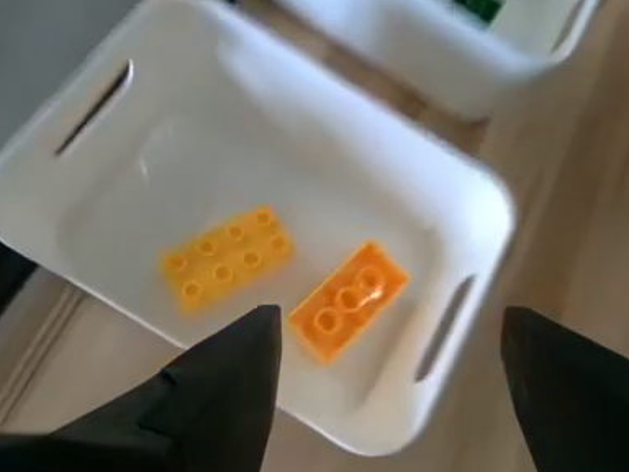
To move the view from the orange block located at [357, 292] over to the yellow-orange block located at [215, 263], should the frame pan left or right?
Options: right | left

left

If crop_x is updated from the yellow-orange block located at [215, 263]'s center x to the orange block located at [357, 292]'s center x, does the crop move toward the left or right?
Options: right | left

right

